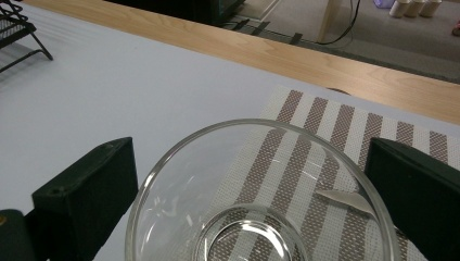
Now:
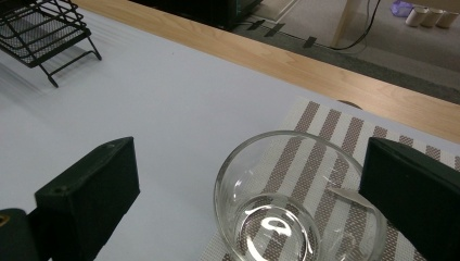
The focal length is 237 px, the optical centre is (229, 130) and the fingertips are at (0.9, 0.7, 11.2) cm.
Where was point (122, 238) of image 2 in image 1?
out of view
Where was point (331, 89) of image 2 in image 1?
[315, 76]
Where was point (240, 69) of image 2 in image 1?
[211, 59]
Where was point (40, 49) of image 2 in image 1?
out of view
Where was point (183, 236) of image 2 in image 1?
out of view
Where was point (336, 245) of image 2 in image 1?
out of view
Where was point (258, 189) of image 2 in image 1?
[231, 199]
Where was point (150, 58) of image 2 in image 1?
[109, 54]
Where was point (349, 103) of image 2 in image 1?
[337, 90]
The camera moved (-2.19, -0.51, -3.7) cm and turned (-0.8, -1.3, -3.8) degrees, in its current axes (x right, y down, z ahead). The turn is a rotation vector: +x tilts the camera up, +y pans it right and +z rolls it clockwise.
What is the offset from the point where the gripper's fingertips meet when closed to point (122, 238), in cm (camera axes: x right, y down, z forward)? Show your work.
In image 1: out of view, so can't triangulate
Depth ≈ 17.4 cm
Right of the camera ≈ -8.0 cm
Down from the camera ≈ 8.0 cm
Offset = (right, down, depth) − fingertips = (-8.0, 8.0, 17.4) − (0.9, 0.7, 11.2) = (-8.9, 7.3, 6.2) cm
Between the fingers? no
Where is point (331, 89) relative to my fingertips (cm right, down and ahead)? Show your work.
In image 1: (315, 76)
Lens distortion: small
Without the rotation = (315, 76) rotated by (0.8, 1.3, 3.8) degrees = (325, 78)
Shift in y = 78 − 89 = -11 px
Pixels from centre = 78 − 130 = -52 px
Depth = (focal length × move down − pixels from centre × move ahead) / shift = (237 × (-0.51) − (-52) × (-3.7)) / (-11) = (-120.87 − 192.4) / (-11) = -313.27 / (-11) = 28.5 cm
Right of the camera = (x − centre x) × depth / focal length = (331 − 229) × 28.5 / 237 = 12.3 cm
Down from the camera = (y − centre y) × depth / focal length = (89 − 130) × 28.5 / 237 = -4.9 cm
Offset = (right, down, depth) − fingertips = (12.3, -4.9, 28.5) − (0.9, 0.7, 11.2) = (11.4, -5.6, 17.3) cm
Between the fingers? no
